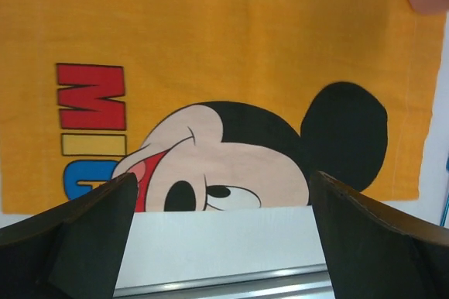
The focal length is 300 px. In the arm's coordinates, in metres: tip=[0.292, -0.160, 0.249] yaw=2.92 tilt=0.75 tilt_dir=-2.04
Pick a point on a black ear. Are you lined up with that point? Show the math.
Black ear: at (344, 122)
Going straight down, the gripper lands at: (184, 128)
Error right in the image ~ 0.218 m
Error up in the image ~ 0.002 m
Image right, in the arm's axes = (cos(yaw), sin(yaw)) = (cos(2.92), sin(2.92)) = (-0.976, 0.220)
Image up, in the arm's axes = (-sin(yaw), cos(yaw)) = (-0.220, -0.976)
Move = error right * image right + error up * image up = 0.218 * (-0.976, 0.220) + 0.002 * (-0.220, -0.976) = (-0.213, 0.046) m
New position = tip + move = (0.292, -0.160) + (-0.213, 0.046) = (0.079, -0.114) m
Length of the move = sqrt((-0.213)**2 + 0.046**2) = 0.218 m
Lined up (within 0.02 m)? 0.218 >= 0.02, so no
